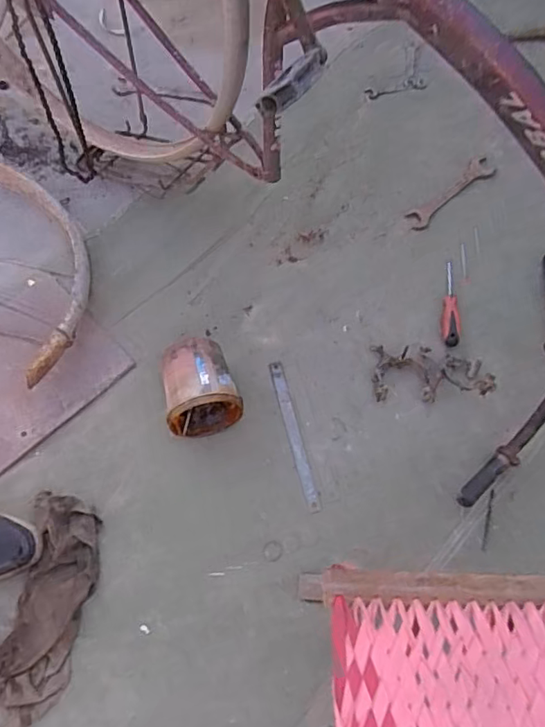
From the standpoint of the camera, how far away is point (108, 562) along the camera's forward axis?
0.85 metres

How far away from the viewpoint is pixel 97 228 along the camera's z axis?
109.9 centimetres

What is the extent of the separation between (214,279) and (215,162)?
0.21 m

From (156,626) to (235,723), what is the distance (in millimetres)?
175

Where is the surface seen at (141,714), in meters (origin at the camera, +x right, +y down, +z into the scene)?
(-0.187, 0.501, 0.781)

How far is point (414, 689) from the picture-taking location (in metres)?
0.55

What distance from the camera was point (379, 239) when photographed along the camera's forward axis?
1092mm

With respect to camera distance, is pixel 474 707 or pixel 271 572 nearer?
pixel 474 707

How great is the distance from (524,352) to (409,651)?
60.4cm

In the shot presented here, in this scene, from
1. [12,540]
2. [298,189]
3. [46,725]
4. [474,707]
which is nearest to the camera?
[474,707]

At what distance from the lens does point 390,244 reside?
1.09 meters

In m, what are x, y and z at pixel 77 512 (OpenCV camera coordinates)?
(-0.313, 0.239, 0.875)

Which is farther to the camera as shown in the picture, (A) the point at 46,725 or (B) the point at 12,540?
(B) the point at 12,540

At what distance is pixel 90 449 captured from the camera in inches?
36.44

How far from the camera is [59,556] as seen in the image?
2.776 ft

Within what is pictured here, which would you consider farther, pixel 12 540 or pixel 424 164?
pixel 424 164

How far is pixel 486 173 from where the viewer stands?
113.3 cm

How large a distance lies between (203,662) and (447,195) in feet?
3.16

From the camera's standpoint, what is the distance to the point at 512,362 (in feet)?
3.20

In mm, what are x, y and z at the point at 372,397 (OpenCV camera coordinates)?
(176, 60, 963)

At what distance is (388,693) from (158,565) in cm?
42.2

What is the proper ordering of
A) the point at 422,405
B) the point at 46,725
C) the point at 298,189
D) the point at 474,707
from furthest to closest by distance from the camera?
1. the point at 298,189
2. the point at 422,405
3. the point at 46,725
4. the point at 474,707

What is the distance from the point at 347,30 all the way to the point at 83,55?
605mm
